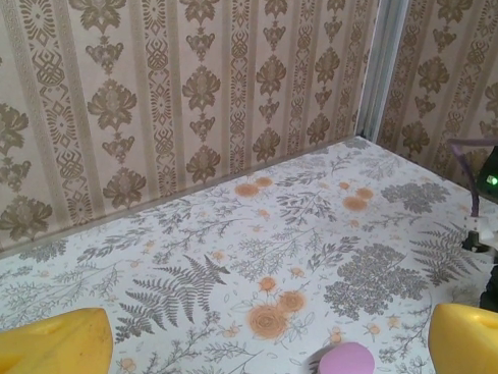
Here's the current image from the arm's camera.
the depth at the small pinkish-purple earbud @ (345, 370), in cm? 38.0
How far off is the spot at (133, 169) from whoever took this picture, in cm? 62.3
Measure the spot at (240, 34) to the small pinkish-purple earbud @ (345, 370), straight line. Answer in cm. 49.4
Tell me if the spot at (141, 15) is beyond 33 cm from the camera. Yes
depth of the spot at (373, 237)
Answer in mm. 584
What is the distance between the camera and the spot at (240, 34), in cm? 62.2
